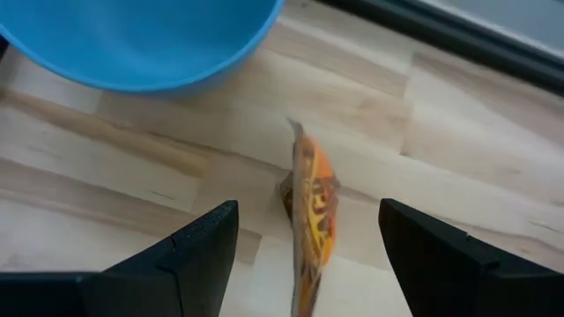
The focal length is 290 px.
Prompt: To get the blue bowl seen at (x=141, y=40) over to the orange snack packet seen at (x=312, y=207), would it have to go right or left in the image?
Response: right

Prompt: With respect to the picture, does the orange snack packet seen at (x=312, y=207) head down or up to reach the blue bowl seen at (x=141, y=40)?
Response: up

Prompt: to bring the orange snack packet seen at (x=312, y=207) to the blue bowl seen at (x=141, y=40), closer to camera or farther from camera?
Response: farther

